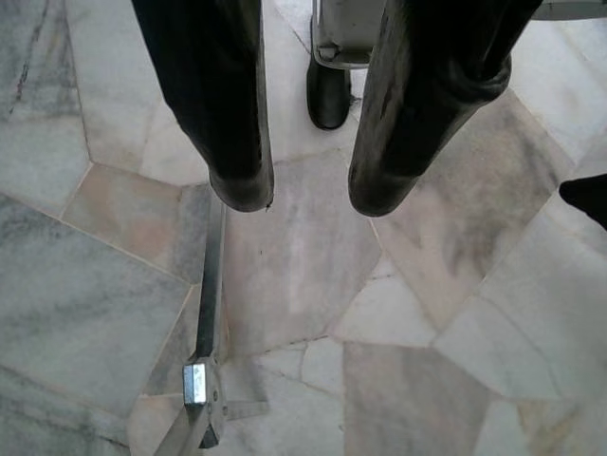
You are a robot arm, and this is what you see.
(1) Which of these two is further from the camera: the spot at pixel x=382, y=167, the spot at pixel x=395, y=369?
Solution: the spot at pixel x=395, y=369
(2) Quick one: depth of the spot at pixel x=180, y=225, in cm?
Solution: 65.1cm
(3) What distance is the spot at pixel x=550, y=230 from the camera at, in cm?
Solution: 66.8cm
